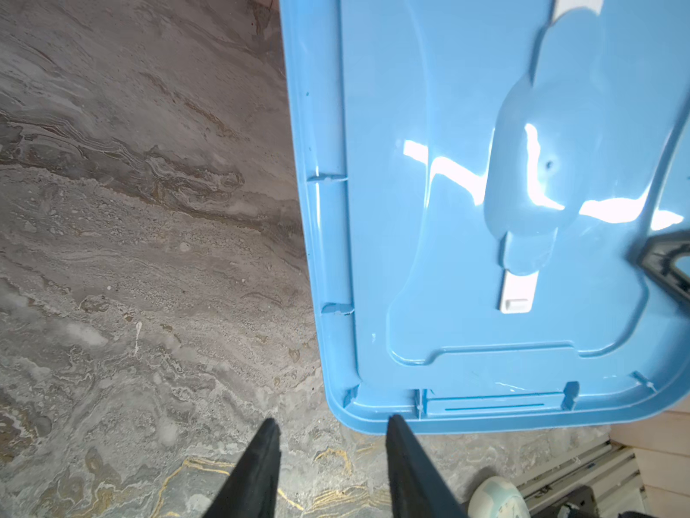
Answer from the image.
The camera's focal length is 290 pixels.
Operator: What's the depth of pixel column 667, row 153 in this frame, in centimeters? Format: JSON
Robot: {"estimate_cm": 14.8}
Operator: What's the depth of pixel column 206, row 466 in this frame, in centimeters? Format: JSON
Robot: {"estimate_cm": 27.1}
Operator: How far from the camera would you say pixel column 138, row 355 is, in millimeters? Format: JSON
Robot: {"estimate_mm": 267}
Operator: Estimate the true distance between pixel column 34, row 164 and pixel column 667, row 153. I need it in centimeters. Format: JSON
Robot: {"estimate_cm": 46.5}
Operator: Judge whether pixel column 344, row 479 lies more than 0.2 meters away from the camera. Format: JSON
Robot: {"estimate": true}
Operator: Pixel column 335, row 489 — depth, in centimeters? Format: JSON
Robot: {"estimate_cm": 32.6}
